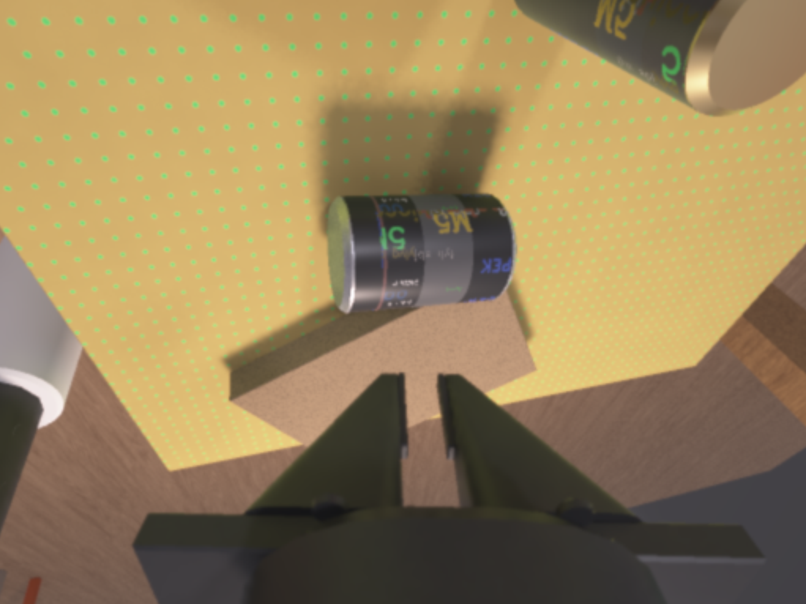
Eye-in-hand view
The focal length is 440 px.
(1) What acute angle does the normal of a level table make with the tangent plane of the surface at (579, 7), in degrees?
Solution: roughly 0°
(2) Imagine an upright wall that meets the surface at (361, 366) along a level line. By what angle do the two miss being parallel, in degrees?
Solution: roughly 90°
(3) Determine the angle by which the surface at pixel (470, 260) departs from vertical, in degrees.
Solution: roughly 62°
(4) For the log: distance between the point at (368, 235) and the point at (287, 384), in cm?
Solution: roughly 18.5 cm
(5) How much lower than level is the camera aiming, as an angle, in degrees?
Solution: roughly 40°
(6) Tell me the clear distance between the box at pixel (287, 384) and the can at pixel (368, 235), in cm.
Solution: roughly 0.6 cm
